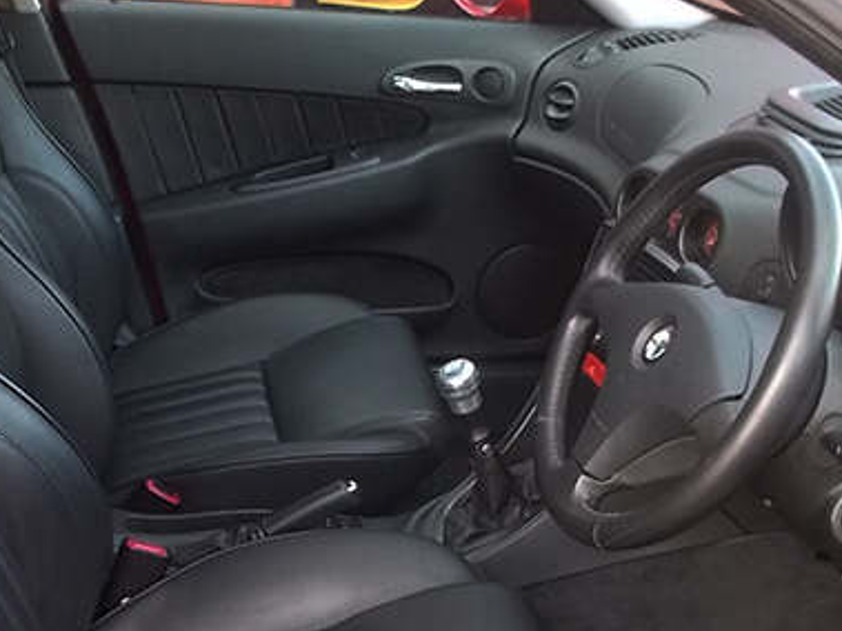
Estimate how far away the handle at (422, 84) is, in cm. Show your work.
Edges: (389, 81), (462, 91)
Real size ≈ 11.5 cm
Size in pixels = √((462 − 389)² + (91 − 81)²) = 74 px
Focal length ≈ 1190 px
Depth = focal length × real size ÷ size in pixels = 1190 × 11.5 ÷ 74 = 184.9 cm
